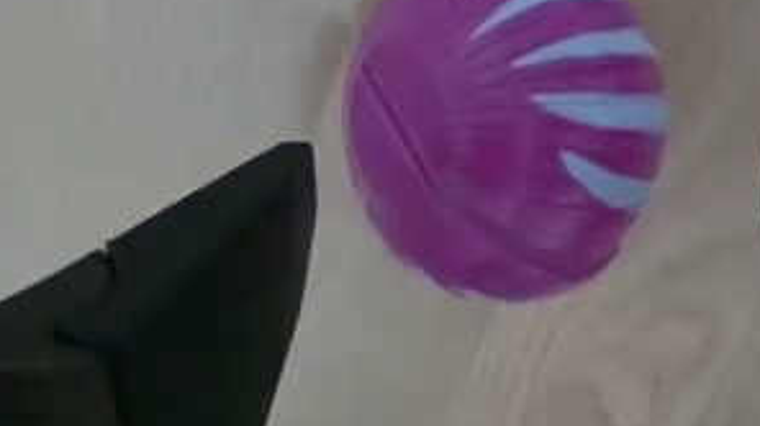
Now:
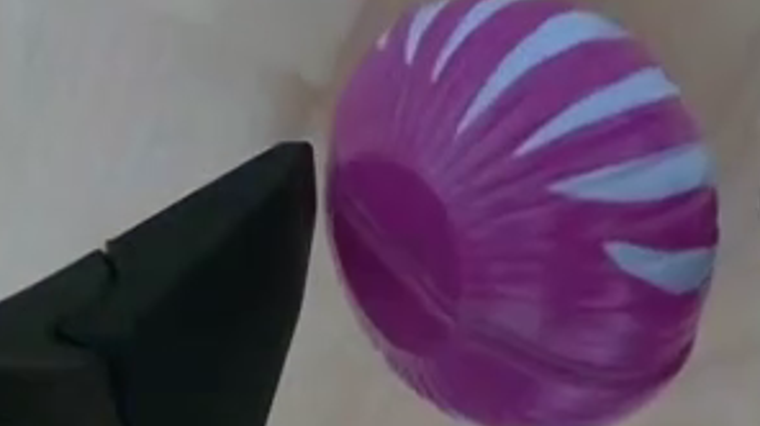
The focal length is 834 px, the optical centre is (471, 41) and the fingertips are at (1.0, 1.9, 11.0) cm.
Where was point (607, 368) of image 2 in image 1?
[552, 254]
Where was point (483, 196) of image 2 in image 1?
[480, 91]
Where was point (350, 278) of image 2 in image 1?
[353, 136]
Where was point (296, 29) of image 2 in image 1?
out of view
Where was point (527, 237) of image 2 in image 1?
[508, 132]
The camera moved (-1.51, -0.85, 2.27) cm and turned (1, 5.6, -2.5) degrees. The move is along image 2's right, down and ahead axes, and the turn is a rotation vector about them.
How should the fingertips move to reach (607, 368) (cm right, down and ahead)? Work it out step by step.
In image 1: (552, 254)
Lens distortion: small
Corrected for the turn = (552, 254) rotated by (-1, -5.6, 2.5) degrees = (461, 270)
Parallax in x = 461 − 607 = -146 px
Pixels from centre = 461 − 471 = -10 px
Depth = (focal length × move right − pixels from centre × move ahead) / parallax = (834 × (-1.51) − (-10) × 2.27) / (-146) = (-1259.34 − (-22.7)) / (-146) = -1236.64 / (-146) = 8.5 cm
Right of the camera = (x − centre x) × depth / focal length = (607 − 471) × 8.5 / 834 = 1.4 cm
Down from the camera = (y − centre y) × depth / focal length = (368 − 41) × 8.5 / 834 = 3.3 cm
Offset = (right, down, depth) − fingertips = (1.4, 3.3, 8.5) − (1.0, 1.9, 11.0) = (0.4, 1.4, -2.5) cm
Would closing now pinch that exact spot? maybe
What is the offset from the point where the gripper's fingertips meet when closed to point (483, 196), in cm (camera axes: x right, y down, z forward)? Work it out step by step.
In image 1: (480, 91)
Lens distortion: small
Corrected for the turn = (480, 91) rotated by (-1, -5.6, 2.5) degrees = (396, 104)
Parallax in y = 104 − 196 = -92 px
Pixels from centre = 104 − 41 = 63 px
Depth = (focal length × move down − pixels from centre × move ahead) / parallax = (834 × (-0.85) − 63 × 2.27) / (-92) = (-708.9 − 143.01) / (-92) = -851.91 / (-92) = 9.3 cm
Right of the camera = (x − centre x) × depth / focal length = (483 − 471) × 9.3 / 834 = 0.1 cm
Down from the camera = (y − centre y) × depth / focal length = (196 − 41) × 9.3 / 834 = 1.7 cm
Offset = (right, down, depth) − fingertips = (0.1, 1.7, 9.3) − (1.0, 1.9, 11.0) = (-0.9, -0.2, -1.7) cm
Would closing now pinch that exact spot? yes
